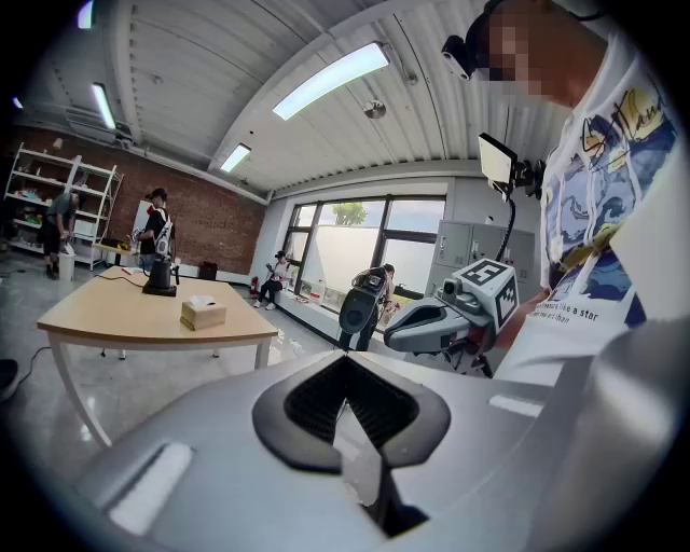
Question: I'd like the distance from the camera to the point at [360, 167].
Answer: 2.47 m.

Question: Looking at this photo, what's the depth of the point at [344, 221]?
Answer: 3.15 m.

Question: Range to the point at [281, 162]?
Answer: 2.70 m.

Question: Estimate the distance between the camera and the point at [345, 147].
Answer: 2.04 m.

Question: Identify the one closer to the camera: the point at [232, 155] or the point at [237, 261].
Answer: The point at [232, 155].

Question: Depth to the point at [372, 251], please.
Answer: 2.69 m.

